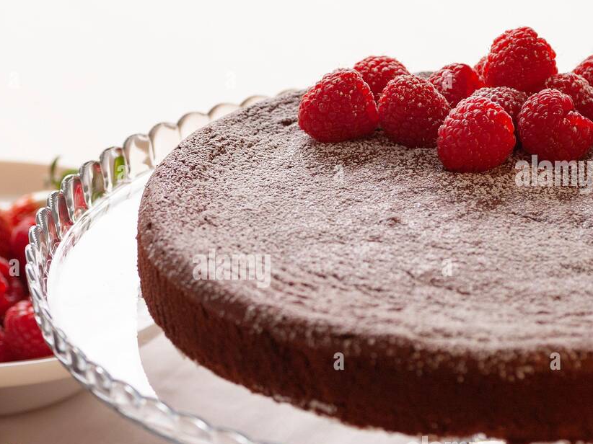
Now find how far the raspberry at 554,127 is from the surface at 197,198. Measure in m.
0.098
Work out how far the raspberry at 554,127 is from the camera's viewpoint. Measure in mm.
444
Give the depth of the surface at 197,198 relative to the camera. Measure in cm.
44.3
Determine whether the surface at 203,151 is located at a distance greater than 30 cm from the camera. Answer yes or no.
Yes
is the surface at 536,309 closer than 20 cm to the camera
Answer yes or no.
No
